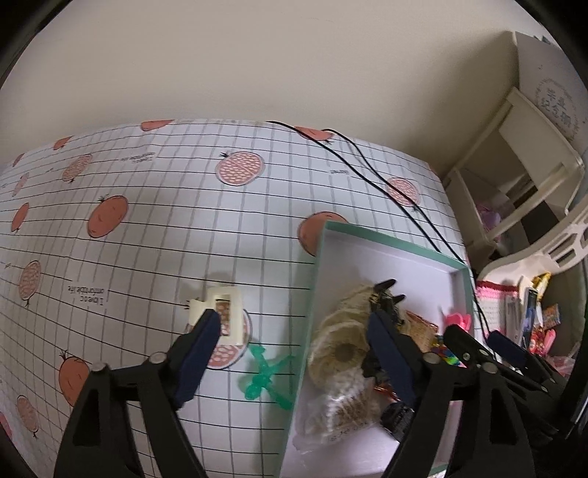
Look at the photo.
Q: nearer the camera? point (261,430) or point (220,132)
A: point (261,430)
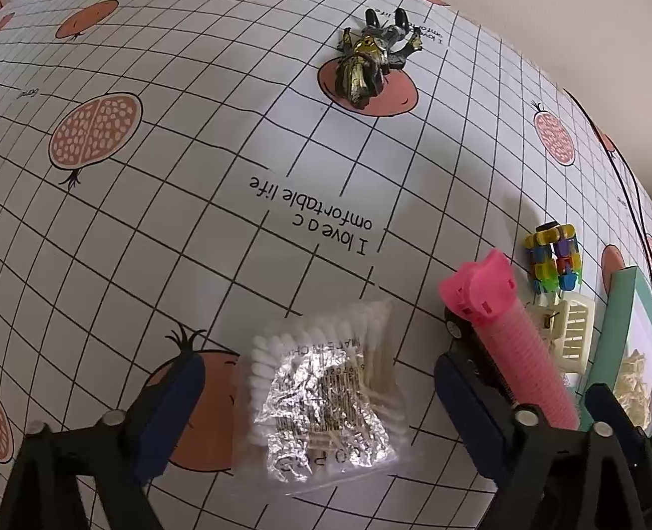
Q: nearer the camera? point (451,399) or point (350,247)
A: point (451,399)
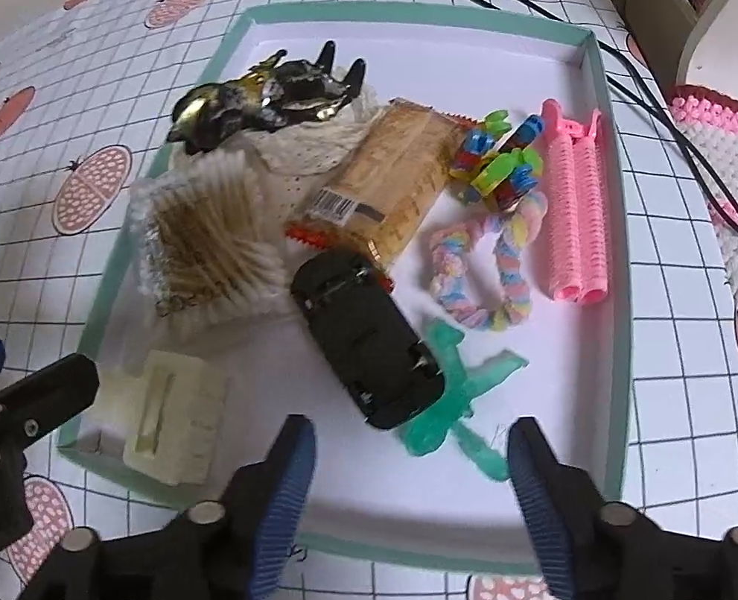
Q: nearer the camera? point (501,101) or point (71,48)
A: point (501,101)
